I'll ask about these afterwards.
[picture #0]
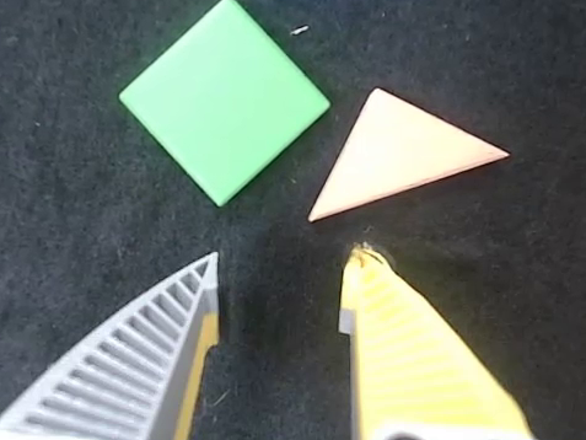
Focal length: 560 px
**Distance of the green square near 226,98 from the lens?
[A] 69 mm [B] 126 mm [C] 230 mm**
[B]

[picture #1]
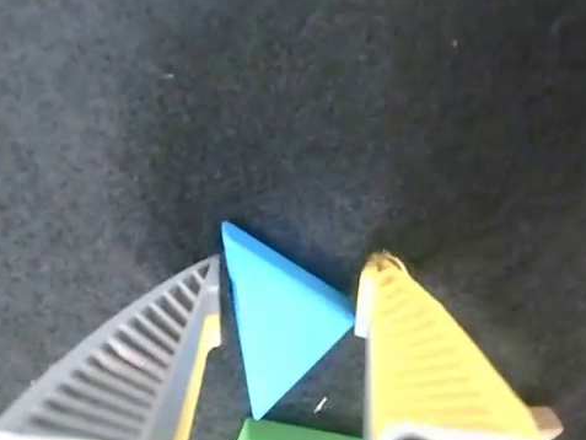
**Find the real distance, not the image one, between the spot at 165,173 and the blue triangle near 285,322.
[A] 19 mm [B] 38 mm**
[B]

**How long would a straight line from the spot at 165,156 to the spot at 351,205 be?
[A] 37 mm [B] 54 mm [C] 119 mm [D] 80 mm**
[A]

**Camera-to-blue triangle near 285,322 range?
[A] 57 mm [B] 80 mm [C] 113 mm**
[C]

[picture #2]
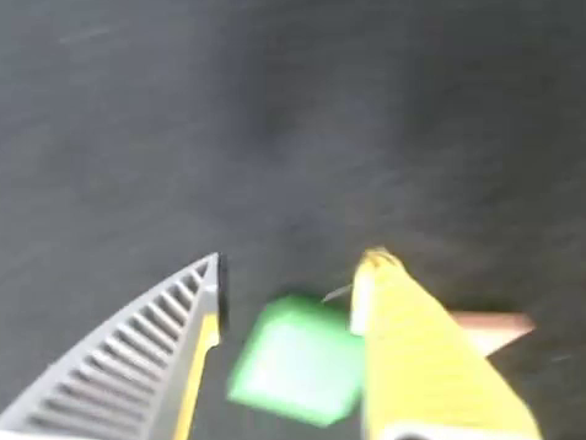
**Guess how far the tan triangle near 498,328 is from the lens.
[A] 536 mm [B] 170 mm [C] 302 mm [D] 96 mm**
[B]

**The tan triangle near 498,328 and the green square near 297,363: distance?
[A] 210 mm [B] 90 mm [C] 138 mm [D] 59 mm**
[D]

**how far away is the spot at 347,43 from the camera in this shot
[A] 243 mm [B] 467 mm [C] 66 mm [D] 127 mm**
[D]

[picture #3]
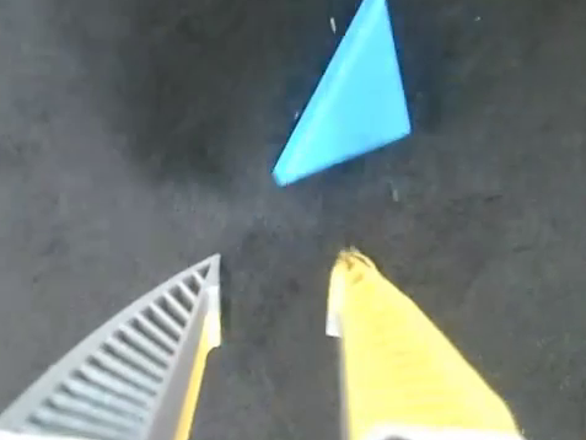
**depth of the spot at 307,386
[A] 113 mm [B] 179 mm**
[B]

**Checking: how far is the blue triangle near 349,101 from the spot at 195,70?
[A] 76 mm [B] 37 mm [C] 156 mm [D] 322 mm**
[B]

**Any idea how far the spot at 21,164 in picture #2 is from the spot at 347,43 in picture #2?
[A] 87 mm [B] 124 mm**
[A]

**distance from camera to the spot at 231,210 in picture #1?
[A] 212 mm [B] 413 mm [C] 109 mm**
[C]

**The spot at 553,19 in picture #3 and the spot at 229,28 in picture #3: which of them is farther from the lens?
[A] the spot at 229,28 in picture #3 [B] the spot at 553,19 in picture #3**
[B]

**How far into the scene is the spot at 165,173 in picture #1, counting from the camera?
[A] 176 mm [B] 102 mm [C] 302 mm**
[B]

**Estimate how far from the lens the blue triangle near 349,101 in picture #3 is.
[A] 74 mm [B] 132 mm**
[B]

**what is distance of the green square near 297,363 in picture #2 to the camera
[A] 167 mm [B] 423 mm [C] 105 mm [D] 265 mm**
[A]

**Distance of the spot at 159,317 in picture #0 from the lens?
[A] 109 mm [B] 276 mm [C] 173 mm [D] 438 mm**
[A]

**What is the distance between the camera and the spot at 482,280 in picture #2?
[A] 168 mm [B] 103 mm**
[A]

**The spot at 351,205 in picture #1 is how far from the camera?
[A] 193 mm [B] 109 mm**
[B]

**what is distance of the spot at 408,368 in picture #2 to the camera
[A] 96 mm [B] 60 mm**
[A]

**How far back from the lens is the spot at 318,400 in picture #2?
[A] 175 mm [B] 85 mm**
[A]

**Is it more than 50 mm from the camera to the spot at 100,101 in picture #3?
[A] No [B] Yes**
[B]

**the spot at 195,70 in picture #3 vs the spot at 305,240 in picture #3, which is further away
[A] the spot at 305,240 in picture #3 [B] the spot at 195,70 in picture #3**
[A]

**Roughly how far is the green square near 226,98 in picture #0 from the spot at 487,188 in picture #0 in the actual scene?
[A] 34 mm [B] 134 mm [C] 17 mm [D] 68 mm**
[D]

